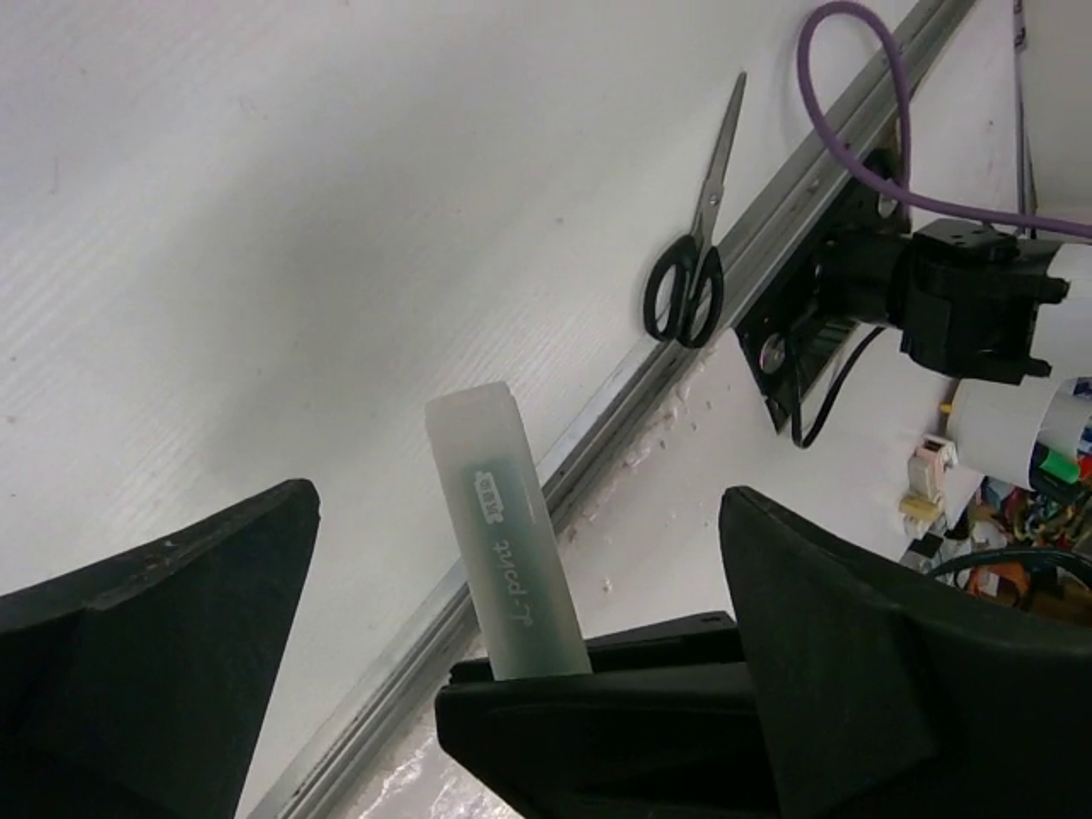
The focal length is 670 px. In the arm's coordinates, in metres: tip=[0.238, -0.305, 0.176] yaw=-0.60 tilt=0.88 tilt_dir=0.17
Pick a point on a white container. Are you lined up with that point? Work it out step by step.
White container: pixel (495, 495)
Where the gripper would land if lowered straight down: (488, 482)
Gap right in the picture: about 0.001 m
Gap up in the picture: about -0.003 m
Picture right, in the arm's axes = (cos(yaw), sin(yaw)) = (cos(-0.60), sin(-0.60)) = (0.825, -0.565)
Picture up, in the arm's axes = (-sin(yaw), cos(yaw)) = (0.565, 0.825)
Move = gap right * picture right + gap up * picture up = 0.001 * (0.825, -0.565) + (-0.003) * (0.565, 0.825) = (-0.001, -0.003) m
Target = tip + move = (0.238, -0.305) + (-0.001, -0.003) = (0.237, -0.308) m
Length of the move = sqrt((-0.001)^2 + (-0.003)^2) = 0.003 m
Lined up (within 0.02 m)? 0.003 < 0.02, so yes
